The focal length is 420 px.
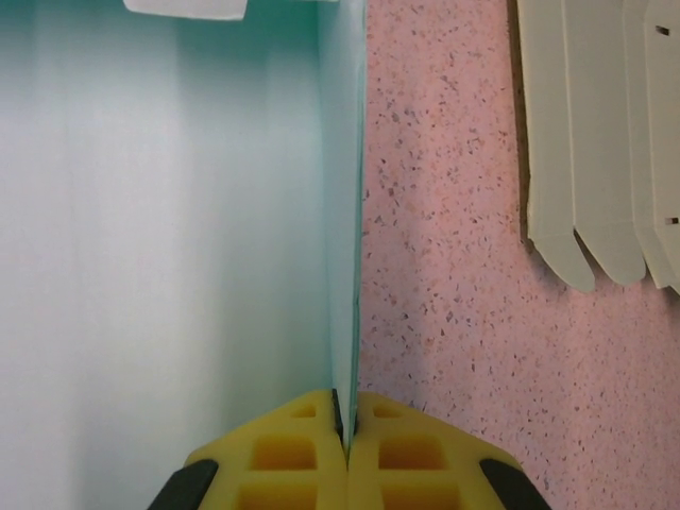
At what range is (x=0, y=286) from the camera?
0.09 m

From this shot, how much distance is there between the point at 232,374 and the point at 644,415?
0.32m

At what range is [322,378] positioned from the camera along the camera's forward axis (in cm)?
10.6

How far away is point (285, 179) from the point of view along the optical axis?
0.10 metres

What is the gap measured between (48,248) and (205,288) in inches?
1.43

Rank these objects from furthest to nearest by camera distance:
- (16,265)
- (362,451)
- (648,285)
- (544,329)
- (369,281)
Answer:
(648,285) → (544,329) → (369,281) → (16,265) → (362,451)

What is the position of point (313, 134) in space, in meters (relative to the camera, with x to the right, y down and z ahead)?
(-0.007, -0.031, 0.102)

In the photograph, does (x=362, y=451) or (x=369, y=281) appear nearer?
(x=362, y=451)

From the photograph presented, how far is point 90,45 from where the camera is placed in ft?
0.31

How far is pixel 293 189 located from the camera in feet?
0.33

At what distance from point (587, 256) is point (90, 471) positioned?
24.1cm

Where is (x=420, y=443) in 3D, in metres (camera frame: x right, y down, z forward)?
(0.013, 0.031, 0.070)

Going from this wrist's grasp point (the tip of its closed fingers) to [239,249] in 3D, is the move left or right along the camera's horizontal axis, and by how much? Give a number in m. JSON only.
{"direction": "left", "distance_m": 0.026}

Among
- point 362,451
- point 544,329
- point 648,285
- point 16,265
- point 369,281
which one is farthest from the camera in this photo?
point 648,285

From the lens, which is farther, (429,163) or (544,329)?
(544,329)

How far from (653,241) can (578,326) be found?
4.60 inches

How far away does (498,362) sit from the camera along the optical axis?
0.20 meters

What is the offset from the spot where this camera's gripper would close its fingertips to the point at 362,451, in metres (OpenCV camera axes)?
(0.002, -0.005, -0.029)

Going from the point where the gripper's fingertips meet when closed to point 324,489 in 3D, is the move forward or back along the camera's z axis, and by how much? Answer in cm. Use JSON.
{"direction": "back", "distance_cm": 3.8}

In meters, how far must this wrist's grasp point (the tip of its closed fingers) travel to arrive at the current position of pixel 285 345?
0.02

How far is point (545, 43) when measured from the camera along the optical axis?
205 millimetres

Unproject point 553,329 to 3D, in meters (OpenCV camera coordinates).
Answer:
(0.114, 0.038, 0.223)

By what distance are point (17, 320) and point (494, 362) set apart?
7.02 inches

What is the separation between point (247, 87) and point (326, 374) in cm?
7.3

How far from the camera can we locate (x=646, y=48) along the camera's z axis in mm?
298

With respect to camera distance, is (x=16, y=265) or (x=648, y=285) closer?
(x=16, y=265)

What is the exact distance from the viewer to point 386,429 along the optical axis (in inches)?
2.81
